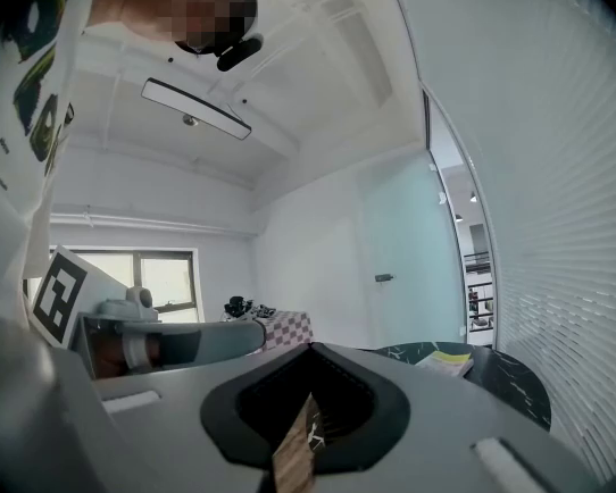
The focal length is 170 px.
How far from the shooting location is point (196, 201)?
2607 mm

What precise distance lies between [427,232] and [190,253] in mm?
3448

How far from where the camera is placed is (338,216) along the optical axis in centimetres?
224.7

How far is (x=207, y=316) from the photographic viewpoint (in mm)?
2481

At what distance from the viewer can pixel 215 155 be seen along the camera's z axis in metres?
2.636

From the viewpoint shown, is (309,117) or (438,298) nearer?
(438,298)

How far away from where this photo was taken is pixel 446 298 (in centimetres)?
143.1

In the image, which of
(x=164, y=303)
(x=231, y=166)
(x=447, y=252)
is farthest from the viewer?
(x=231, y=166)

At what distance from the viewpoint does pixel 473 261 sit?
1.535 meters

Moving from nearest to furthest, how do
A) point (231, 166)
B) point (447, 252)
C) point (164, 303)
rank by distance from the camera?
1. point (447, 252)
2. point (164, 303)
3. point (231, 166)

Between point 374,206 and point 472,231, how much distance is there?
1199 millimetres

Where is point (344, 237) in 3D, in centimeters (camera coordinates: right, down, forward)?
(47.0, -11.2, 216.3)

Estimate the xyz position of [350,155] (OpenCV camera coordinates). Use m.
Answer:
(0.577, -1.275, 2.212)

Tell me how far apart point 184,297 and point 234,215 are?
1687 millimetres

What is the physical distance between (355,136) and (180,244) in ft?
10.267

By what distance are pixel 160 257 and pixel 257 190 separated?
212.5 centimetres

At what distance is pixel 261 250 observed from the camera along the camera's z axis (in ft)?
10.196

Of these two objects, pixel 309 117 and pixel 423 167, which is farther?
pixel 309 117

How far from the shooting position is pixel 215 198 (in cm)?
287.4

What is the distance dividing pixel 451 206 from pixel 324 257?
1.648m

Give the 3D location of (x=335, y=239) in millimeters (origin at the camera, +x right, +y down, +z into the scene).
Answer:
(366, -100, 2243)

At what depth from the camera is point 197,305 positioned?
99.85 inches

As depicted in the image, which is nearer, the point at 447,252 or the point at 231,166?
the point at 447,252
